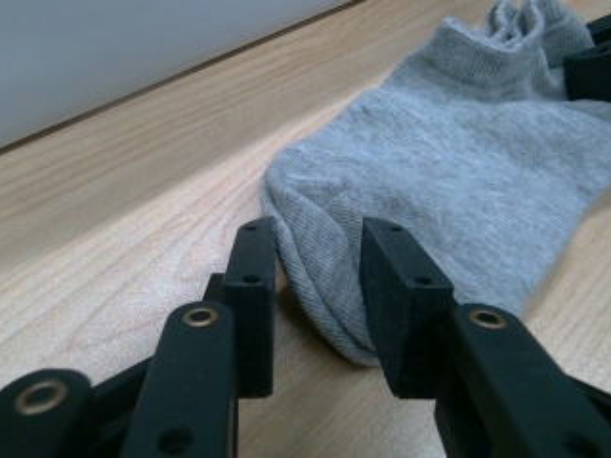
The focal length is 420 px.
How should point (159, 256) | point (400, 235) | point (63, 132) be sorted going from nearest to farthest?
point (400, 235), point (159, 256), point (63, 132)

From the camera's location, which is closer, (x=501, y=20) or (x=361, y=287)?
(x=361, y=287)

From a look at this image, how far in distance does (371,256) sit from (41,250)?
0.298 feet

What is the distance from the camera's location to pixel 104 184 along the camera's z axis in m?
0.126

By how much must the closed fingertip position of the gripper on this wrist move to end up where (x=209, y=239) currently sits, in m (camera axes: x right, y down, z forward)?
(-0.031, 0.001, 0.008)

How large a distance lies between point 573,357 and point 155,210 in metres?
0.123

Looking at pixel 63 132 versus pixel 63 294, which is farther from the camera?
pixel 63 132

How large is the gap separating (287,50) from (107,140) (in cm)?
8.3

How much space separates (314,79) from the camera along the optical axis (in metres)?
0.165

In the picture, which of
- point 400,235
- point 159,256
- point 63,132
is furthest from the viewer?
point 63,132

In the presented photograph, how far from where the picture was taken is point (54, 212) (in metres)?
0.118

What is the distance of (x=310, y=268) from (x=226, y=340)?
0.126 feet

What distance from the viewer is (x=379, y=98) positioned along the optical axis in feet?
0.460

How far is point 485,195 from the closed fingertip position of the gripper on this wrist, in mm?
49

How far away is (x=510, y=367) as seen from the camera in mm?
58

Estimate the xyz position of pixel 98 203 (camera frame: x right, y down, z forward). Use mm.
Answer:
(-63, -8, 122)

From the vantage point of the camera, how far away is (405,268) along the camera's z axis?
76 mm

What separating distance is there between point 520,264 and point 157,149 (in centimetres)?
11.2

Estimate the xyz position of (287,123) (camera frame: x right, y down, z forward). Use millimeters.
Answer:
(-7, -38, 150)

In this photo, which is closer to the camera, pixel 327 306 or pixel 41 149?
pixel 327 306

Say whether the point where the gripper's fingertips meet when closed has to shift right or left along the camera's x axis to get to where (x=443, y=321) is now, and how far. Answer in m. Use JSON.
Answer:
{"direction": "right", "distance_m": 0.020}

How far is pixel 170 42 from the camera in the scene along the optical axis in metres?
0.140

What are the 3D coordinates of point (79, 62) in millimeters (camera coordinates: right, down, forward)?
(-70, -51, 122)

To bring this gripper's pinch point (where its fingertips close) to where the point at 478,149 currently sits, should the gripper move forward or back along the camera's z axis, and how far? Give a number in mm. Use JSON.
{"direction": "forward", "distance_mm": 21}

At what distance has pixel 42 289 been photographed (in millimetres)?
105

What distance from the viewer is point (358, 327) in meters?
0.092

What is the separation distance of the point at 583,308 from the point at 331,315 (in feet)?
0.258
